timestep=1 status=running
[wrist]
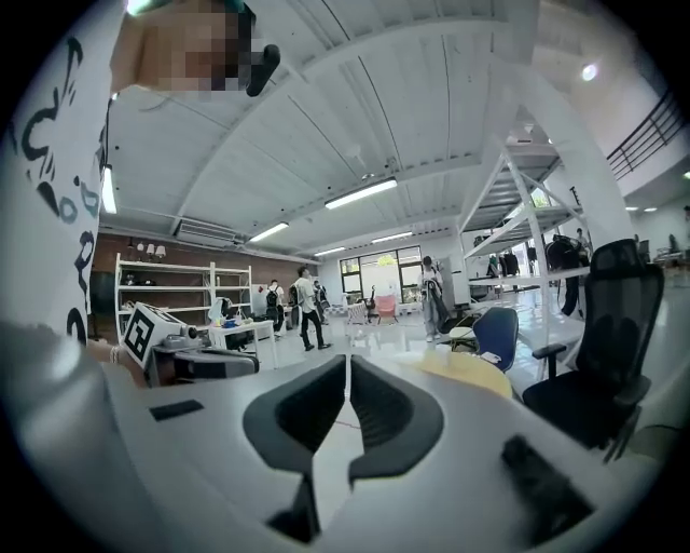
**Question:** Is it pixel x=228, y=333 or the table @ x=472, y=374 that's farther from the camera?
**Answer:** Pixel x=228, y=333

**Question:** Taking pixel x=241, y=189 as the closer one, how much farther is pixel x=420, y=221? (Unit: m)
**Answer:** Approx. 1.8 metres

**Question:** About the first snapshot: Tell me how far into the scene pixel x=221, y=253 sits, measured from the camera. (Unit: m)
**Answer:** Approx. 3.9 metres

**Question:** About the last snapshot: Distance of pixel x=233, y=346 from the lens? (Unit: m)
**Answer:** Approx. 2.3 metres

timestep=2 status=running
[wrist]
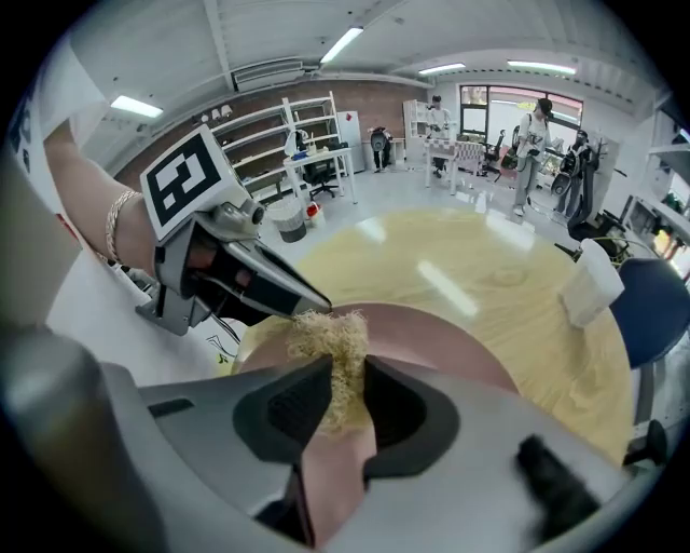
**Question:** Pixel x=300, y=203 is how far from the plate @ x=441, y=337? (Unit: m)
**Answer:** Approx. 1.9 metres

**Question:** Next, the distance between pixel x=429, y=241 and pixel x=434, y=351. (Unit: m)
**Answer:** Approx. 0.2 metres

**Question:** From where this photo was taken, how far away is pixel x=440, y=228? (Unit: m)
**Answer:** Approx. 0.3 metres

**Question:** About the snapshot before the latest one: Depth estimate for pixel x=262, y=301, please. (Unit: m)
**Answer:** Approx. 4.3 metres

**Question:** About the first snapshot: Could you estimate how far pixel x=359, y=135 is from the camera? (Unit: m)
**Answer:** Approx. 1.6 metres

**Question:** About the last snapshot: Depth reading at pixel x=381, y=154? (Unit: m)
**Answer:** Approx. 3.6 metres

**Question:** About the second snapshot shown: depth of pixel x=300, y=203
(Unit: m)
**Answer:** Approx. 1.7 metres

